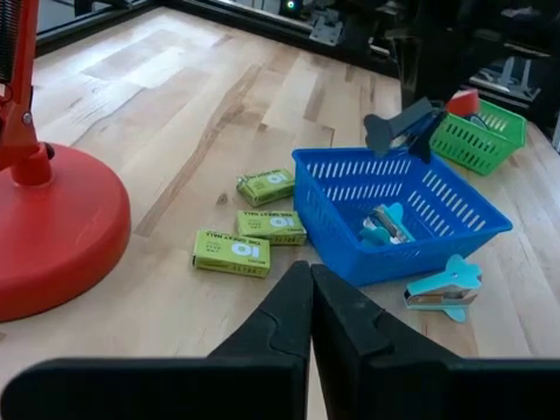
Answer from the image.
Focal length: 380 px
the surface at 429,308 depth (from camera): 320 millimetres.
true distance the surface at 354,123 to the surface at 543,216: 276 millimetres.
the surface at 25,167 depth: 268 millimetres.
